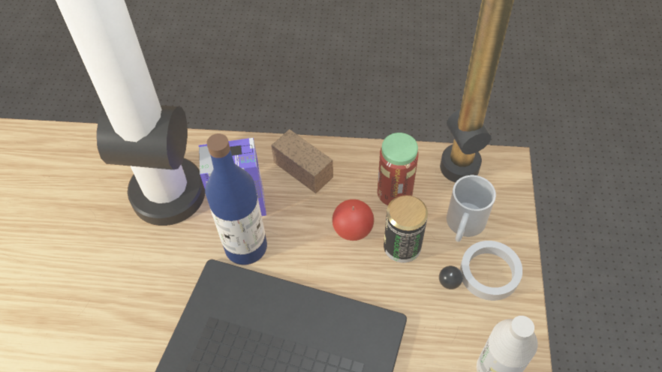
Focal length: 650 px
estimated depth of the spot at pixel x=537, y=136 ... 7.3 feet
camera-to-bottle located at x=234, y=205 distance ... 3.2 feet
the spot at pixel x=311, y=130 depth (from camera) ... 7.4 feet
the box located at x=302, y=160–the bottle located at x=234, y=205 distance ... 0.8 feet
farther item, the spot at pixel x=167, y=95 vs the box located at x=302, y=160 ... The spot at pixel x=167, y=95
